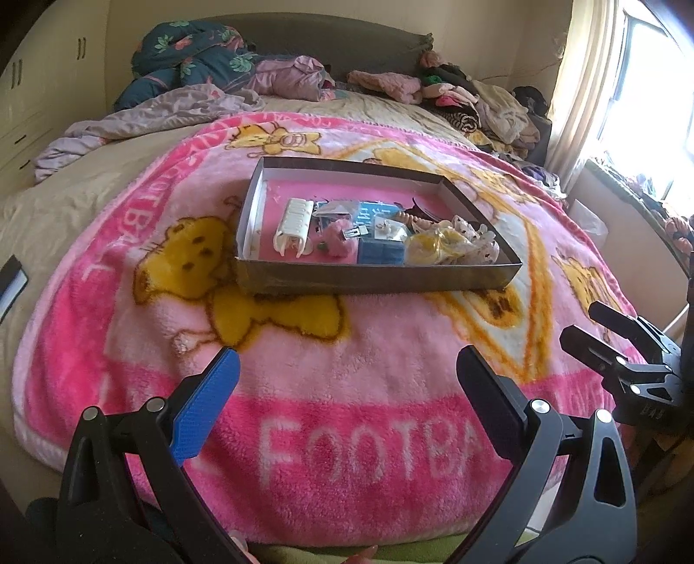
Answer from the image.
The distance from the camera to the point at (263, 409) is 16.0 cm.
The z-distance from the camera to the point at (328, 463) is 14.6 cm.
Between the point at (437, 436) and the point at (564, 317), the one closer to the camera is the point at (437, 436).
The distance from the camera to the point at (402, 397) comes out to 18.8 cm.
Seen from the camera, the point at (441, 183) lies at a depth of 41.9 cm.
